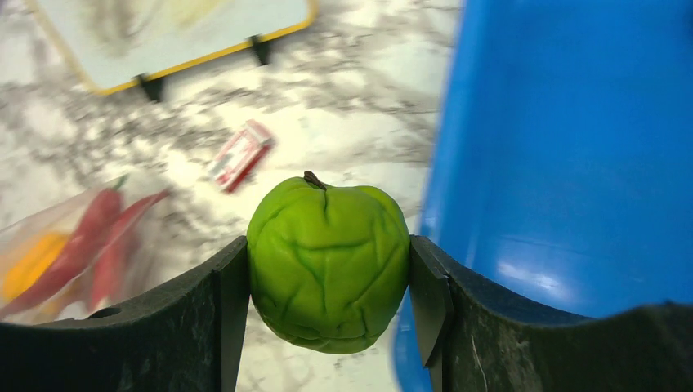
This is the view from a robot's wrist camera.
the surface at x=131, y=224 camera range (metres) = 0.37
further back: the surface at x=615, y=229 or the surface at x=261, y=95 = surface at x=261, y=95
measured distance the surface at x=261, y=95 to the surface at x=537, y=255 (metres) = 0.32
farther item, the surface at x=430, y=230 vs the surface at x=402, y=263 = surface at x=430, y=230
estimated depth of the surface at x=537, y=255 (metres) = 0.30
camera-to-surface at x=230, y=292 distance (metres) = 0.11
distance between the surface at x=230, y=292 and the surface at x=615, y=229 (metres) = 0.31
